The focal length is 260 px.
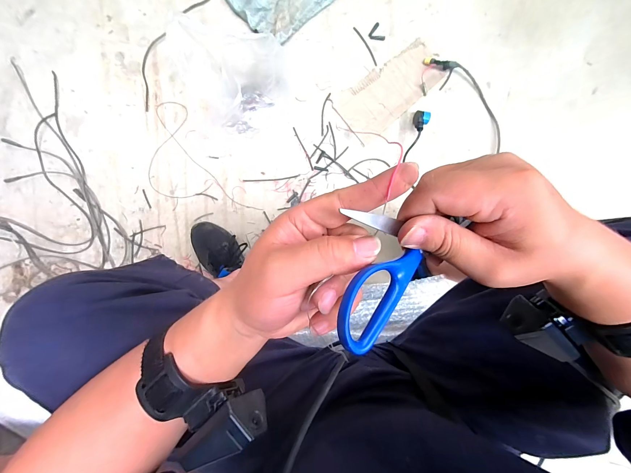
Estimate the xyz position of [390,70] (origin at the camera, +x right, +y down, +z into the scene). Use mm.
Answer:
(199, -444, 707)

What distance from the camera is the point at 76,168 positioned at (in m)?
0.67

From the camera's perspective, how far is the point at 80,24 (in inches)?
25.86

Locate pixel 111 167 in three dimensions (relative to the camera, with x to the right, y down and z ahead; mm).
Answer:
(-524, -177, 683)

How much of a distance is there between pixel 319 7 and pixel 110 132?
2.051 ft

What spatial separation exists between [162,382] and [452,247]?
203mm

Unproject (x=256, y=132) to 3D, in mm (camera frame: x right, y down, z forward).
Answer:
(-152, -269, 685)

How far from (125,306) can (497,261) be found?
0.29 metres

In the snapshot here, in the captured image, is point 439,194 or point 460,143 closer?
point 439,194

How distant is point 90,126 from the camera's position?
673 mm

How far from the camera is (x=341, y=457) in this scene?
238mm

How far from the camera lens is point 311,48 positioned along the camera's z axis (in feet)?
2.27

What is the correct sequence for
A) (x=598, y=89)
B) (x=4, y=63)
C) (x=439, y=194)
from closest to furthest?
(x=439, y=194)
(x=4, y=63)
(x=598, y=89)

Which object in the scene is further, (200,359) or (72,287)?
(72,287)

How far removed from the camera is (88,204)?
26.80 inches

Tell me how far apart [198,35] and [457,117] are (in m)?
0.66

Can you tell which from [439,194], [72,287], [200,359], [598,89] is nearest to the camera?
[439,194]

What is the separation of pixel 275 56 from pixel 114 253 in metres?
0.63

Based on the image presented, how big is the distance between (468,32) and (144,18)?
85.8 cm

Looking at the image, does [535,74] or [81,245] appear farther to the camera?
[535,74]

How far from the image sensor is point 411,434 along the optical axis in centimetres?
24.8

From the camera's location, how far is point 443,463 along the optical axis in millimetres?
218

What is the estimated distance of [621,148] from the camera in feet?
2.72
